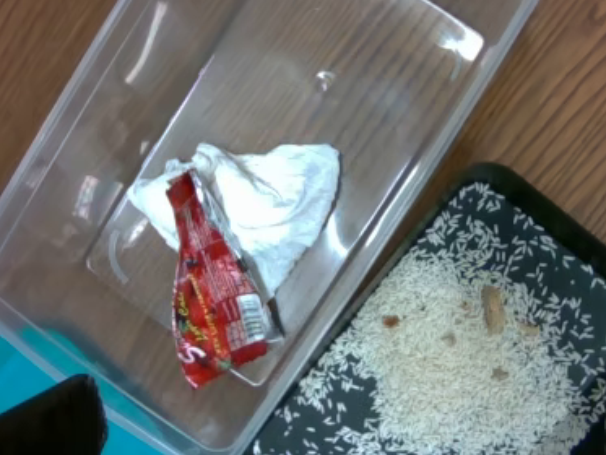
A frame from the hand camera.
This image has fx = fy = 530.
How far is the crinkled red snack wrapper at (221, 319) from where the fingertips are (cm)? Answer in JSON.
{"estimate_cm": 26.4}
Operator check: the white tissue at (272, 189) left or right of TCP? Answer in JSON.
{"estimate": "left"}
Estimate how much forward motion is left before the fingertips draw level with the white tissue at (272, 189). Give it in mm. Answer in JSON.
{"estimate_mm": 250}
